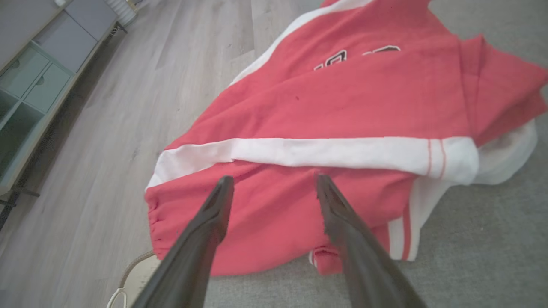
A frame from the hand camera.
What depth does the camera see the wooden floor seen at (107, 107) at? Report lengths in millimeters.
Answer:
1392
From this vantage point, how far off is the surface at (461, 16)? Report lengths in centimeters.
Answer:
18.6
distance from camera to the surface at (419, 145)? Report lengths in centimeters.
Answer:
9.3
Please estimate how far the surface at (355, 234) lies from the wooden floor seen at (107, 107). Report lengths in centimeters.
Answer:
180.8
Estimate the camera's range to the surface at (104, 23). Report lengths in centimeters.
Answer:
193.1
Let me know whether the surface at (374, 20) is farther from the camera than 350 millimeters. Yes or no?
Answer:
No.
